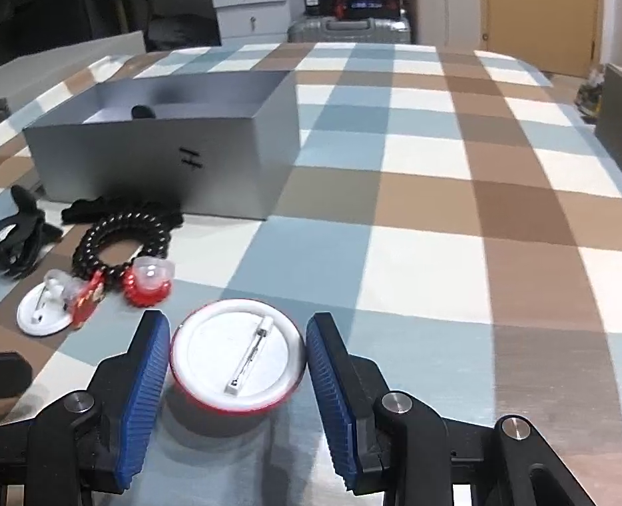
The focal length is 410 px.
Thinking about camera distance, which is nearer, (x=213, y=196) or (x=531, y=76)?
(x=213, y=196)

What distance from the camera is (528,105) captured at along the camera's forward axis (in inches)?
14.66

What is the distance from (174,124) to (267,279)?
0.098 metres

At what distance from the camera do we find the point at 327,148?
1.012ft

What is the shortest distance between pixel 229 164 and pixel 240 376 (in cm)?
13.7

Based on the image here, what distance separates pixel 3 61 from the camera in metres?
1.797

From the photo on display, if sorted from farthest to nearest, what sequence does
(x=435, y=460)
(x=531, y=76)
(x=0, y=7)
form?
(x=0, y=7)
(x=531, y=76)
(x=435, y=460)

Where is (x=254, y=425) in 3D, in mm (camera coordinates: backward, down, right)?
(-142, 64, -19)

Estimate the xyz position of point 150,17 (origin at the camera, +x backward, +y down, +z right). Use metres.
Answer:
(-1.862, -1.299, -0.848)

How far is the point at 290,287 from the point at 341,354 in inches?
4.09

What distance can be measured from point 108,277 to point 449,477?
7.15 inches

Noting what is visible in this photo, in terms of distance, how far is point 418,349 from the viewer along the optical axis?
16.7 cm

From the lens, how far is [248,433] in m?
0.140

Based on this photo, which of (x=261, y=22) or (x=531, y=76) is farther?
(x=261, y=22)

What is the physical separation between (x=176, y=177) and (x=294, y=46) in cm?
46.8

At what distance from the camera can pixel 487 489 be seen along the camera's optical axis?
0.067 m

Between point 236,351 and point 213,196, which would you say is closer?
point 236,351

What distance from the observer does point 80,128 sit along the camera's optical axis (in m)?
0.221

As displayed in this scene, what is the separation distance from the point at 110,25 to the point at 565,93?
2.386 m

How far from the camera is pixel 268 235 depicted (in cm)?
23.0

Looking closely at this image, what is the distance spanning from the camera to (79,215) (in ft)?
0.791

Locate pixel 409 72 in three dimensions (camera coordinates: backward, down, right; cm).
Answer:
(-46.1, -21.6, 12.7)

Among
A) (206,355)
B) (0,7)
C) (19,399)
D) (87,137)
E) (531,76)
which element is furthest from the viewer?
(0,7)
